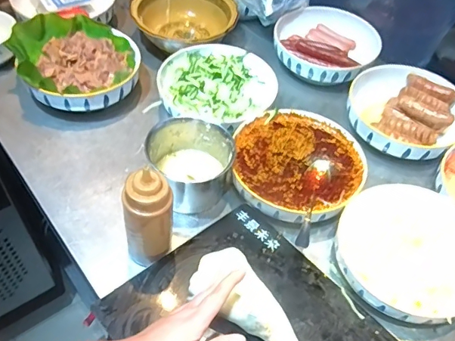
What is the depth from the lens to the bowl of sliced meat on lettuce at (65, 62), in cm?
84.9
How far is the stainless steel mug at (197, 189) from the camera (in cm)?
73.3
